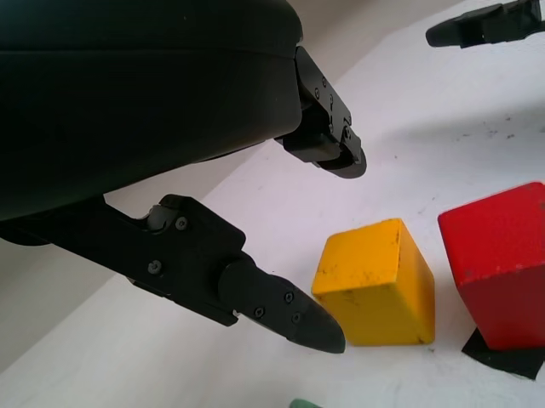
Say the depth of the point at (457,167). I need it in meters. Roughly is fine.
0.24 meters.

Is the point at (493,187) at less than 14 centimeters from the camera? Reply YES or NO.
NO

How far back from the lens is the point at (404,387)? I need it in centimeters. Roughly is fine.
Estimated at 16 centimeters.

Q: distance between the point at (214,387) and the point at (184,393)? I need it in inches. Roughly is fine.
Just about 1 inch.

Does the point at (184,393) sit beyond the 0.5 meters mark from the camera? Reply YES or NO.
NO

